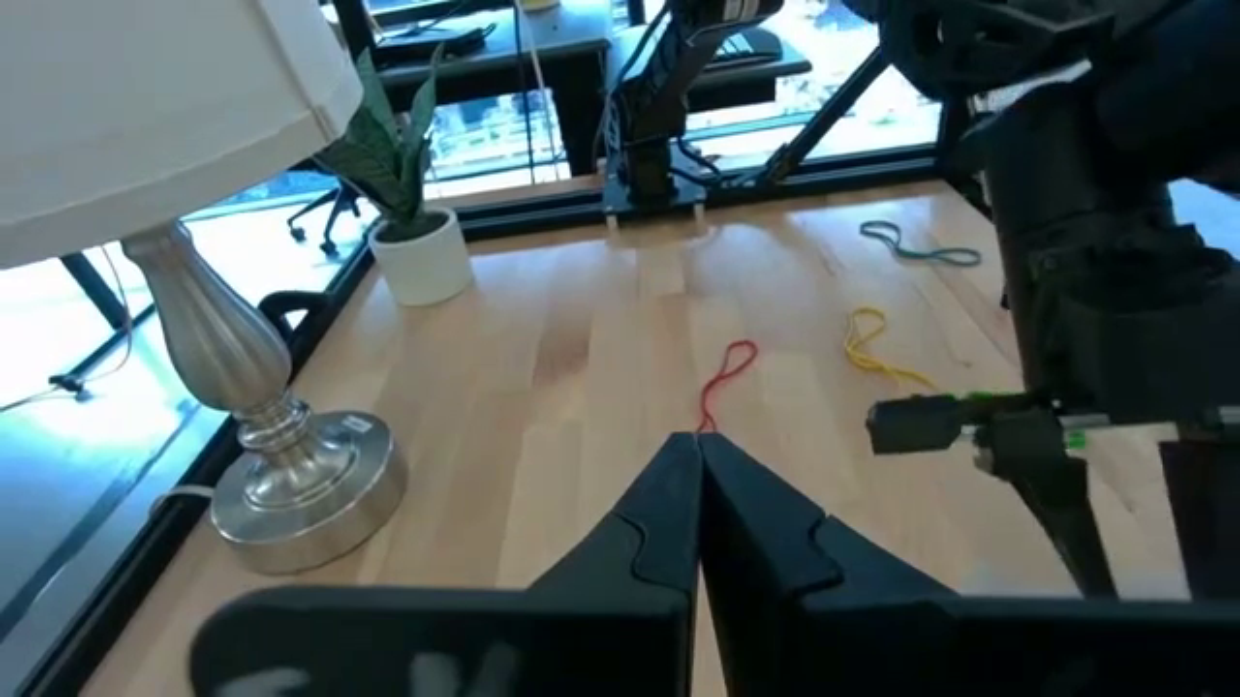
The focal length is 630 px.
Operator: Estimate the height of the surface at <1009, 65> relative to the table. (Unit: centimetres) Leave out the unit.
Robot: 25.6
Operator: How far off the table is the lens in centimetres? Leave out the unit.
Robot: 32.4
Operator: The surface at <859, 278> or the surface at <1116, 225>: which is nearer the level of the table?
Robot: surface at <859, 278>
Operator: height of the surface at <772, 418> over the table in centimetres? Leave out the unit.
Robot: 0.0
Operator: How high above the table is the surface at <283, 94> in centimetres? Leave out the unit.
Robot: 27.9
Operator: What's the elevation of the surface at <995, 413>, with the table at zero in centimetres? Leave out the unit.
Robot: 14.4
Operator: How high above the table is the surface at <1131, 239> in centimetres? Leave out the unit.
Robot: 20.2
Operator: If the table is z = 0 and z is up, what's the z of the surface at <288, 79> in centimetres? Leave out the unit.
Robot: 28.3
